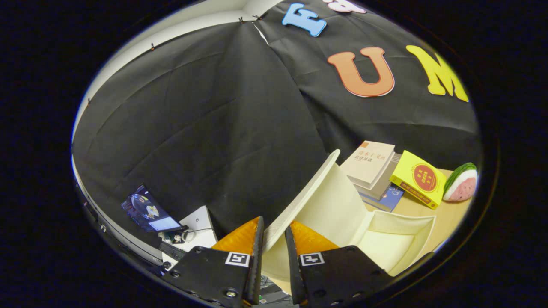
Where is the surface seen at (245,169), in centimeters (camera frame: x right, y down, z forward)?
(-17.5, 7.9, 72.6)

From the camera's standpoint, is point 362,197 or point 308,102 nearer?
point 362,197

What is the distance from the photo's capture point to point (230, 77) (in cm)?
57.2

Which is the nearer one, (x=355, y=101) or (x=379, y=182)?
(x=379, y=182)

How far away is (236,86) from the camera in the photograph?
1.969 feet

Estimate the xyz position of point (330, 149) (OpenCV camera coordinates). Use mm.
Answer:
(369, -55, 921)

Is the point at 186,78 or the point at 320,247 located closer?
the point at 320,247

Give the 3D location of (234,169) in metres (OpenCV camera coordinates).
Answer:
(-0.233, 0.079, 0.708)

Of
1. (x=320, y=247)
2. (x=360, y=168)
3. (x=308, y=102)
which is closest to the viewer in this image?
(x=320, y=247)

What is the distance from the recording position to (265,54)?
1.995 feet

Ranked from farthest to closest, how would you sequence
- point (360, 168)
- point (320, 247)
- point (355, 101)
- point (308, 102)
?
point (308, 102) → point (355, 101) → point (360, 168) → point (320, 247)

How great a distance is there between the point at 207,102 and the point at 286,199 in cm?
81.5

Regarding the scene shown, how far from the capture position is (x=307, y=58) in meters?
0.626

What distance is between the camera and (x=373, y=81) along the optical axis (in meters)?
0.448

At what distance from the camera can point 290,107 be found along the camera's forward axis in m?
0.762

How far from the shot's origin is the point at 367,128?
0.629 meters

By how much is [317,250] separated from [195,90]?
2.517 feet

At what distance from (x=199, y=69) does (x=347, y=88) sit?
0.798m

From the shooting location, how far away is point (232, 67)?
55.8 centimetres

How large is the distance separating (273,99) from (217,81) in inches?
13.12

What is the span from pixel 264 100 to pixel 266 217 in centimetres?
83.6

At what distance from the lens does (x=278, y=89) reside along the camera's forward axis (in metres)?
0.703

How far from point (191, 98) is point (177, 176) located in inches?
18.12
